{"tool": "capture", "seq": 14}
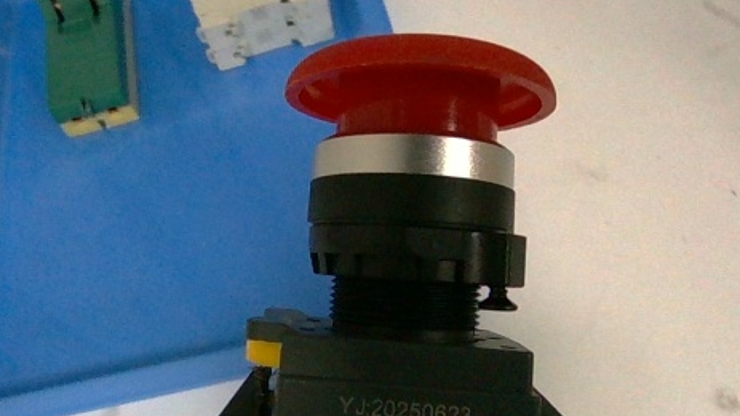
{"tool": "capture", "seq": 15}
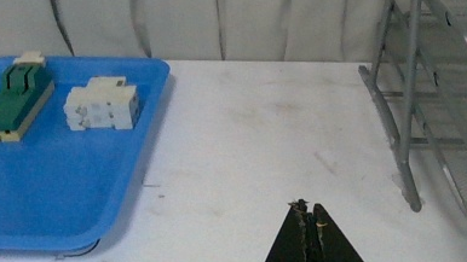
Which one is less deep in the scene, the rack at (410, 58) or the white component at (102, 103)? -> the rack
